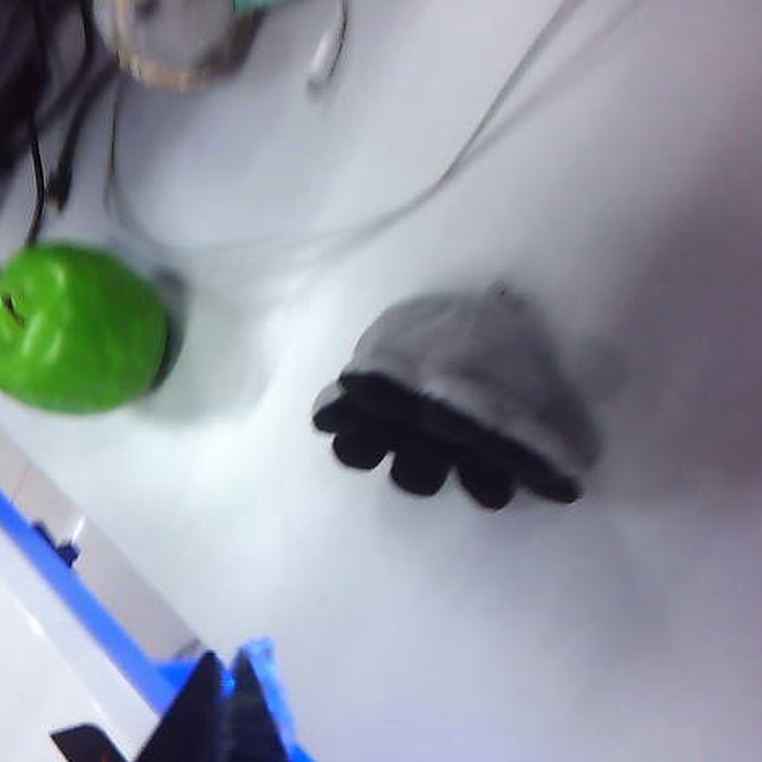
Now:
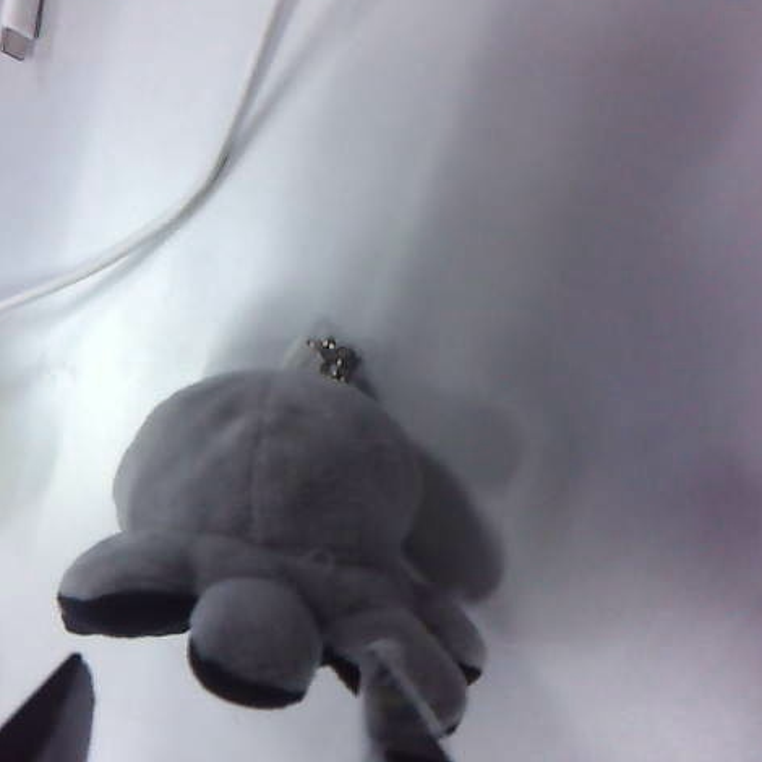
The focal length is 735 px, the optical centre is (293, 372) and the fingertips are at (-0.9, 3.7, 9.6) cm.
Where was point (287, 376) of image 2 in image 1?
[479, 298]
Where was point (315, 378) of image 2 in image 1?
[496, 303]
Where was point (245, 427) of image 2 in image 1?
[456, 312]
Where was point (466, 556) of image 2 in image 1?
[578, 440]
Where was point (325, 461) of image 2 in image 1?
[502, 341]
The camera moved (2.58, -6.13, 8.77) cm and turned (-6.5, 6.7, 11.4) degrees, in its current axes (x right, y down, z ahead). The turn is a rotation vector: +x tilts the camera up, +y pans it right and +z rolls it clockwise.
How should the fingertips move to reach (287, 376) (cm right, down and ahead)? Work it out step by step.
Match in image 1: (479, 298)
Lens distortion: small
Without the rotation = (479, 298) rotated by (6.5, -6.7, -11.4) degrees = (367, 188)
Parallax in y = 188 - 376 = -188 px
Pixels from centre = 188 - 372 = -184 px
Depth = (focal length · move down - pixels from centre · move ahead) / parallax = (735 · (-6.13) - (-184) · 8.77) / (-188) = (-4505.55 - (-1613.68)) / (-188) = -2891.87 / (-188) = 15.4 cm
Right of the camera = (x - centre x) · depth / focal length = (287 - 293) · 15.4 / 735 = -0.1 cm
Down from the camera = (y - centre y) · depth / focal length = (376 - 372) · 15.4 / 735 = 0.1 cm
From the fingertips = (right, down, depth) - fingertips = (-0.1, 0.1, 15.4) - (-0.9, 3.7, 9.6) = (0.8, -3.6, 5.8) cm
Between the fingers? no
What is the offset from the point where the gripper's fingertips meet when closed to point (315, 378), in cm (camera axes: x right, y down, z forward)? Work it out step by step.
Match in image 1: (496, 303)
Lens distortion: small
Without the rotation = (496, 303) rotated by (6.5, -6.7, -11.4) degrees = (384, 190)
Parallax in y = 190 - 378 = -188 px
Pixels from centre = 190 - 372 = -182 px
Depth = (focal length · move down - pixels from centre · move ahead) / parallax = (735 · (-6.13) - (-182) · 8.77) / (-188) = (-4505.55 - (-1596.14)) / (-188) = -2909.41 / (-188) = 15.5 cm
Right of the camera = (x - centre x) · depth / focal length = (315 - 293) · 15.5 / 735 = 0.5 cm
Down from the camera = (y - centre y) · depth / focal length = (378 - 372) · 15.5 / 735 = 0.1 cm
From the fingertips = (right, down, depth) - fingertips = (0.5, 0.1, 15.5) - (-0.9, 3.7, 9.6) = (1.4, -3.6, 5.9) cm
Between the fingers? no
